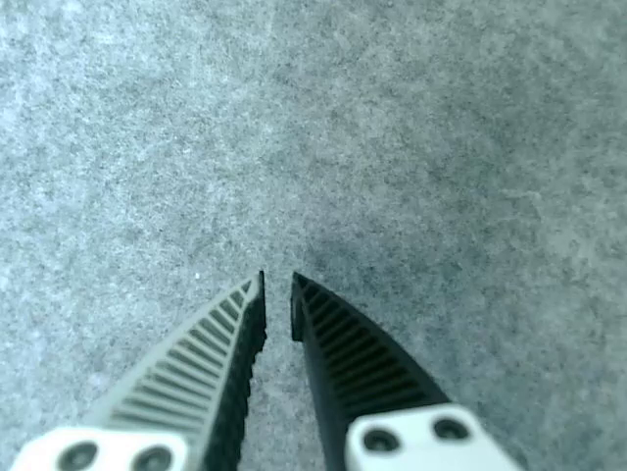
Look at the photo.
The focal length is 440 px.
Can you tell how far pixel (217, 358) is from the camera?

96 mm

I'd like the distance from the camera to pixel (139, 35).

155 mm

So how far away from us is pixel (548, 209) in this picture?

166 mm

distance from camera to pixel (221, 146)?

156 mm

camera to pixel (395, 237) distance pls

162 mm

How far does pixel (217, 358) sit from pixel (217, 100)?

95 mm

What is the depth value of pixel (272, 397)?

159 mm

